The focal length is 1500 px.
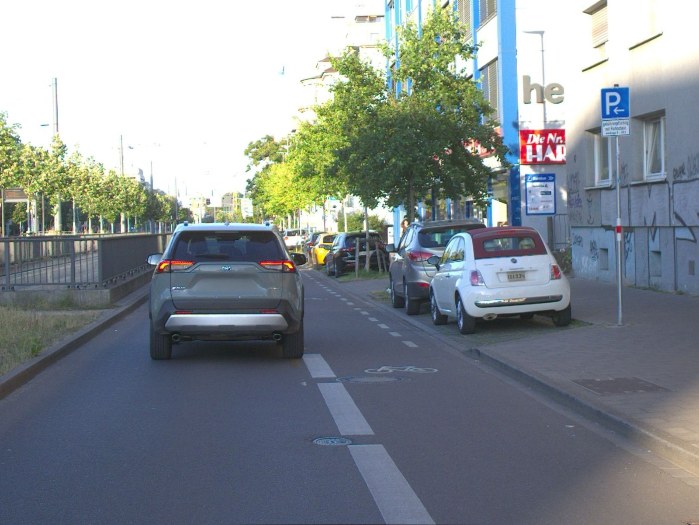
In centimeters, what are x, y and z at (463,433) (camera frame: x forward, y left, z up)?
(1137, -86, -129)

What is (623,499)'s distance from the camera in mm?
8472

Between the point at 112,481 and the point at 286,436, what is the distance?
2.23 meters

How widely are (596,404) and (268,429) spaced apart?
2743mm

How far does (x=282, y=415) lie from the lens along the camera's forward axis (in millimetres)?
12374

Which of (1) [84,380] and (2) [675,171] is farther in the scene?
(2) [675,171]

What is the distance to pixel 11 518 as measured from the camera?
8102 millimetres

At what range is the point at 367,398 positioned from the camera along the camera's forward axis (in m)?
13.8

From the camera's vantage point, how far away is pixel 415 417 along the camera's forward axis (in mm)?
12308

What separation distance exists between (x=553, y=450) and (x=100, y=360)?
856 centimetres

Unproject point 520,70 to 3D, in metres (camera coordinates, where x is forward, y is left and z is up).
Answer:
(44.02, -5.01, 5.60)

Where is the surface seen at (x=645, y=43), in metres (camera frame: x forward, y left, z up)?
(30.29, -5.98, 4.38)

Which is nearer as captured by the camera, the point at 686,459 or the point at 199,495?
the point at 199,495

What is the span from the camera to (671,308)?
2315 cm

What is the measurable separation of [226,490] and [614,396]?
4881 mm

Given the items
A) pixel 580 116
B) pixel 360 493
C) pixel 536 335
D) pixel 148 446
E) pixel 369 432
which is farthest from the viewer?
pixel 580 116

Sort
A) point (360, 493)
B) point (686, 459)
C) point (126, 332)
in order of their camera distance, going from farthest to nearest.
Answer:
point (126, 332) → point (686, 459) → point (360, 493)

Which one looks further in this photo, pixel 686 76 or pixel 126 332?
pixel 686 76

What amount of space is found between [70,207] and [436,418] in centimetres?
6894

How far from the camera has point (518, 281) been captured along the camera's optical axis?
69.7 feet

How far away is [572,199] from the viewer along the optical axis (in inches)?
1741

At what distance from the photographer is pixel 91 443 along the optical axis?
10768 millimetres

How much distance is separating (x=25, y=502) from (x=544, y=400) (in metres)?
6.18
